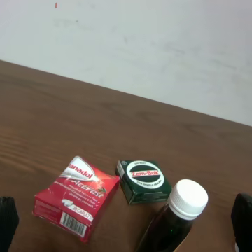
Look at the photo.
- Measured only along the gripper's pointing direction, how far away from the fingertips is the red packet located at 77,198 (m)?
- 0.125 meters.
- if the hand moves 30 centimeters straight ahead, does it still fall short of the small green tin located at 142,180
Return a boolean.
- False
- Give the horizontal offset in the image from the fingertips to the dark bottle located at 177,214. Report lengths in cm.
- Right by 5.1 centimeters.
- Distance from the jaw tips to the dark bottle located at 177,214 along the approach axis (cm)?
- 7.1 centimeters.
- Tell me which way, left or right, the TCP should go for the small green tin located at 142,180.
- Right.
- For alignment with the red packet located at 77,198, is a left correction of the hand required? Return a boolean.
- True
